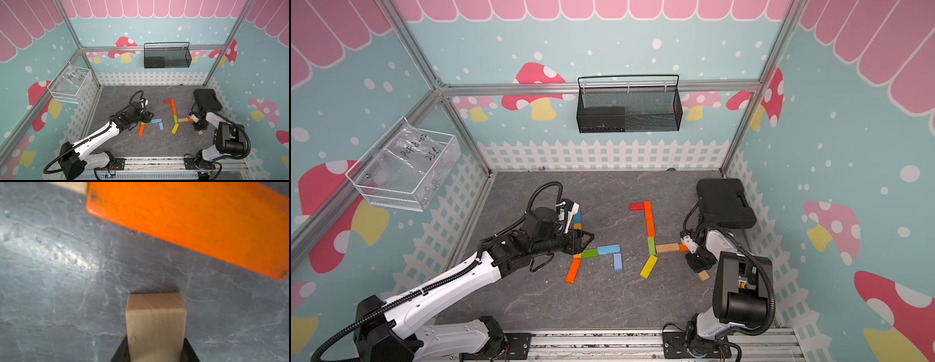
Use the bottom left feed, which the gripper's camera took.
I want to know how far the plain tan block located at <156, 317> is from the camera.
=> About 0.074 metres.
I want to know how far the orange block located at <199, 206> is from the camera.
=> About 0.053 metres.
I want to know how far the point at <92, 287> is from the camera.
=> About 0.081 metres.
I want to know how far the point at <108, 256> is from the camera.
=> About 0.074 metres.
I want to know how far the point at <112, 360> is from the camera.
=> About 0.078 metres.
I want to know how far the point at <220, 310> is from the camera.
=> About 0.090 metres.
